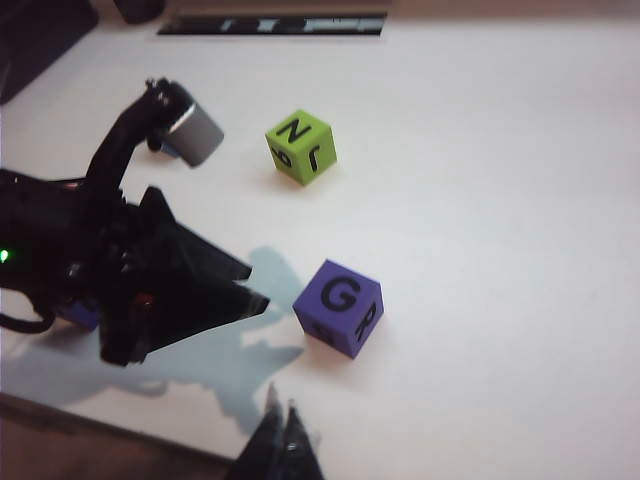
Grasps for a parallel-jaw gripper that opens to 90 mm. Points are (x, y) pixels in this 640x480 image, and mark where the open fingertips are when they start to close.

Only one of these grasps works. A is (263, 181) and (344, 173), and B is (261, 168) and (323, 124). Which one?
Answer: B

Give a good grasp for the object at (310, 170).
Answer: [[265, 152], [342, 145]]

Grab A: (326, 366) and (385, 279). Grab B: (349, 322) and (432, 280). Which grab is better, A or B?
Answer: A

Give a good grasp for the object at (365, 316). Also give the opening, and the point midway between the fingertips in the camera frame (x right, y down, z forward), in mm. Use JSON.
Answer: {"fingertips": [[305, 351], [355, 269]], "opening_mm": 85, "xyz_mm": [5, 58, 379]}

